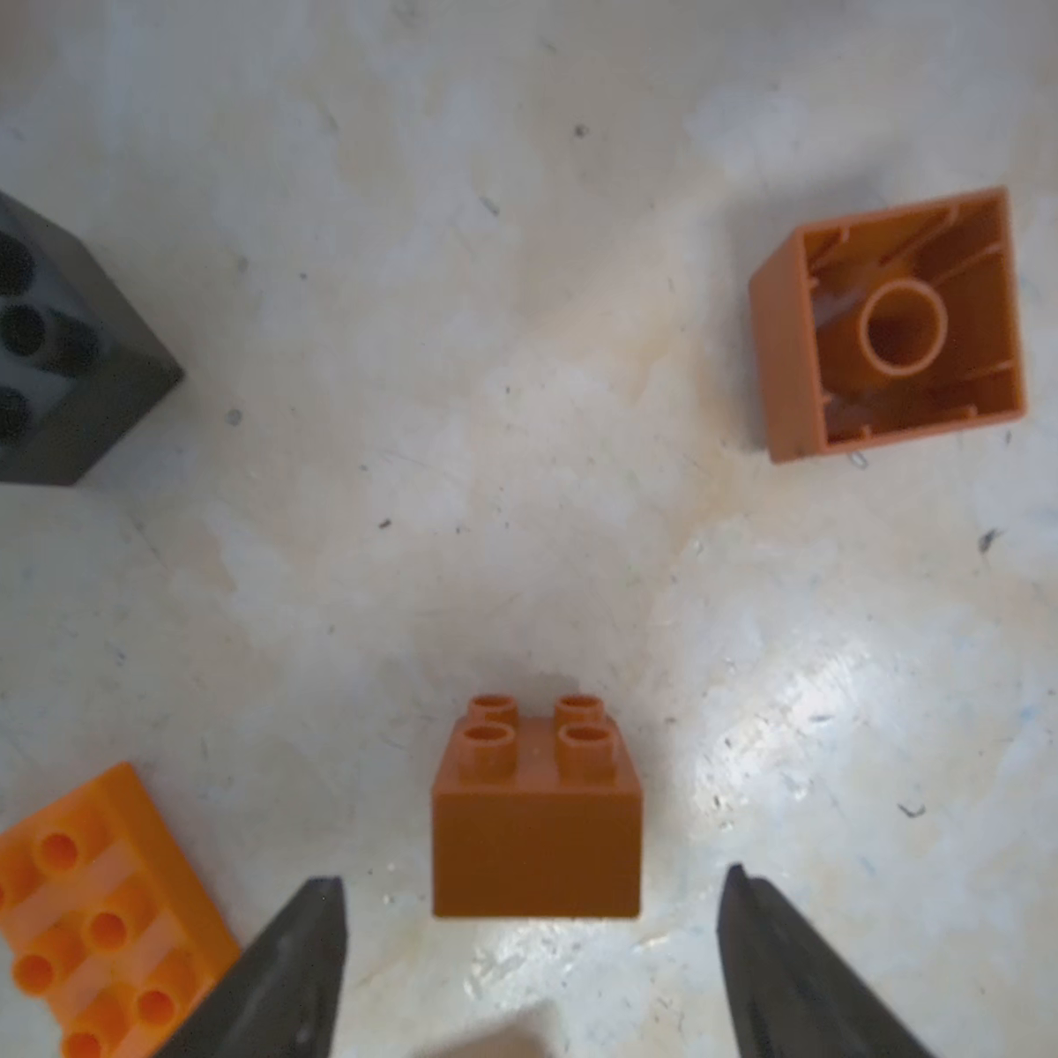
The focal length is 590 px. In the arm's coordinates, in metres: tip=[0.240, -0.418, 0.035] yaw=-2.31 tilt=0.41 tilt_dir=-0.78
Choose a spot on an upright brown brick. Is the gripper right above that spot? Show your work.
Upright brown brick: pixel (537, 825)
Going straight down, the gripper lands at: (518, 836)
Gap right in the image: about 0.002 m
Gap up in the image: about 0.017 m
Image right, in the arm's axes = (cos(yaw), sin(yaw)) = (cos(-2.31), sin(-2.31)) = (-0.674, -0.739)
Image up, in the arm's axes = (-sin(yaw), cos(yaw)) = (0.739, -0.674)
Move = gap right * image right + gap up * image up = 0.002 * (-0.674, -0.739) + 0.017 * (0.739, -0.674) = (0.011, -0.013) m
Target = tip + move = (0.240, -0.418) + (0.011, -0.013) = (0.251, -0.431) m
Distance to move = sqrt(0.011^2 + (-0.013)^2) = 0.017 m
Lined up (within 0.02 m)? 0.017 < 0.02, so yes
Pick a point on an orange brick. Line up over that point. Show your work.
Orange brick: pixel (93, 916)
Going straight down, the gripper lands at: (518, 836)
Gap right in the image: about -0.075 m
Gap up in the image: about -0.009 m
Image right, in the arm's axes = (cos(yaw), sin(yaw)) = (cos(-2.31), sin(-2.31)) = (-0.674, -0.739)
Image up, in the arm's axes = (-sin(yaw), cos(yaw)) = (0.739, -0.674)
Move = gap right * image right + gap up * image up = -0.075 * (-0.674, -0.739) + (-0.009) * (0.739, -0.674) = (0.044, 0.061) m
Target = tip + move = (0.240, -0.418) + (0.044, 0.061) = (0.284, -0.357) m
Distance to move = sqrt(0.044^2 + 0.061^2) = 0.075 m
Already lined up (within 0.02 m)? 0.075 >= 0.02, so no
